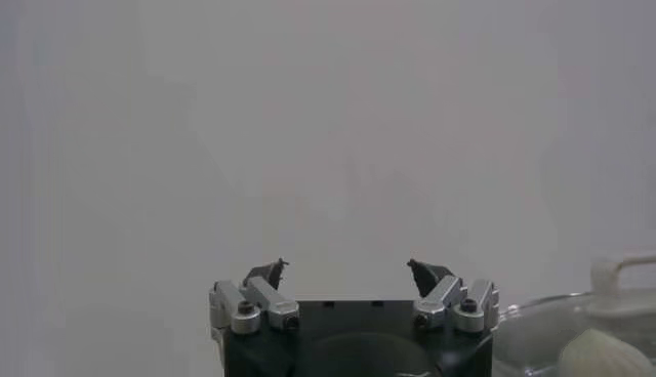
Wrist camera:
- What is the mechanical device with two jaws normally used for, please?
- Gripping and picking up objects
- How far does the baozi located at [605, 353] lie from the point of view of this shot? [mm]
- 319 mm.
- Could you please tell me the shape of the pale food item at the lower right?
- Rounded, like a dome
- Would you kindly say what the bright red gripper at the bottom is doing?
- The gripper is black and silver, not red; it's open and empty.
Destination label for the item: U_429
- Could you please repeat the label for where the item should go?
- The item should go to U_429.
